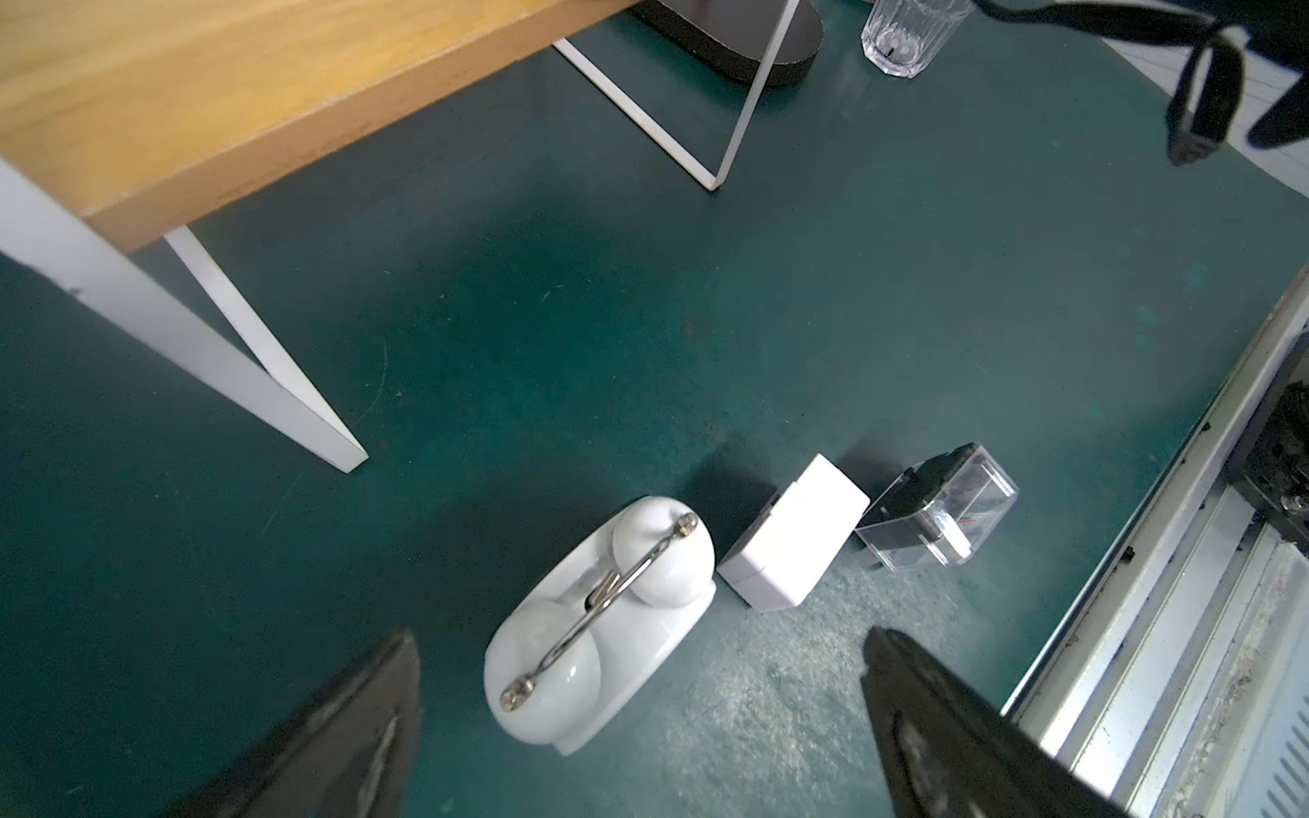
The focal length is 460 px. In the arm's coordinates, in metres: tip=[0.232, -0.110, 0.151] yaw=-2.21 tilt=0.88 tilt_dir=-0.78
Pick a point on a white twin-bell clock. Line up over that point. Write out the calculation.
White twin-bell clock: pixel (602, 622)
Going straight down, the gripper lands at: (620, 638)
Offset right in the image ≈ -0.006 m
Offset up in the image ≈ 0.004 m
Image right, in the arm's axes = (cos(yaw), sin(yaw)) = (cos(-2.21), sin(-2.21)) = (-0.597, -0.803)
Image up, in the arm's axes = (-sin(yaw), cos(yaw)) = (0.803, -0.597)
Move = offset right · image right + offset up · image up = -0.006 · (-0.597, -0.803) + 0.004 · (0.803, -0.597) = (0.007, 0.002) m
Target = tip + move = (0.232, -0.110) + (0.007, 0.002) = (0.239, -0.108) m
Distance to move = √(0.007² + 0.002²) = 0.007 m
Already lined up (within 0.02 m)? 0.007 < 0.02, so yes
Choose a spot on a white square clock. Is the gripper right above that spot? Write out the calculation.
White square clock: pixel (794, 544)
Going straight down, the gripper lands at: (620, 638)
Offset right in the image ≈ 0.078 m
Offset up in the image ≈ 0.031 m
Image right, in the arm's axes = (cos(yaw), sin(yaw)) = (cos(-2.21), sin(-2.21)) = (-0.597, -0.803)
Image up, in the arm's axes = (-sin(yaw), cos(yaw)) = (0.803, -0.597)
Move = offset right · image right + offset up · image up = 0.078 · (-0.597, -0.803) + 0.031 · (0.803, -0.597) = (-0.022, -0.081) m
Target = tip + move = (0.232, -0.110) + (-0.022, -0.081) = (0.210, -0.191) m
Distance to move = √((-0.022)² + (-0.081)²) = 0.084 m
Lined up (within 0.02 m)? 0.084 ≥ 0.02, so no
